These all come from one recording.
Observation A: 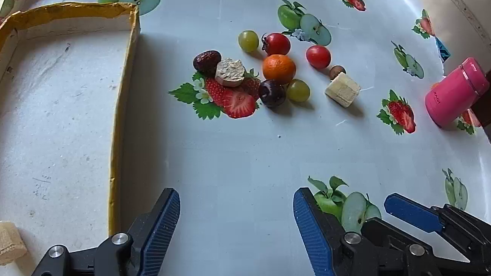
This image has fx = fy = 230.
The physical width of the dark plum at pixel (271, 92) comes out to one inch.
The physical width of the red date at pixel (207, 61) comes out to one inch.
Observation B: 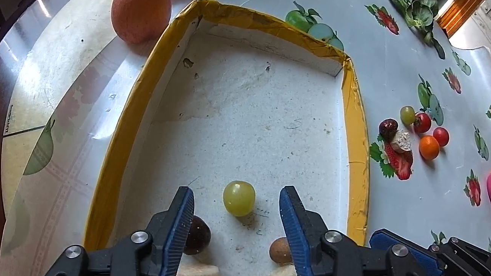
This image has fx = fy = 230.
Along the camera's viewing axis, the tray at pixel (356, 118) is eight inches out.
